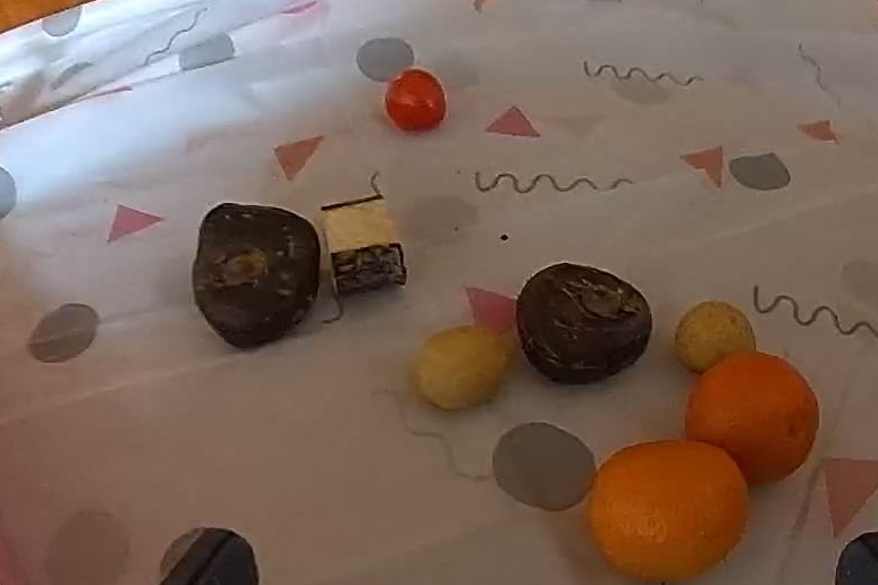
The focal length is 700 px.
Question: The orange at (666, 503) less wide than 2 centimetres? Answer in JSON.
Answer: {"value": false}

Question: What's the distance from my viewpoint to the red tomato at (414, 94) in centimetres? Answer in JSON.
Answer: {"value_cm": 30.5}

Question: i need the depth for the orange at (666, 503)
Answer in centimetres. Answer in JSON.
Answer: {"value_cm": 16.5}

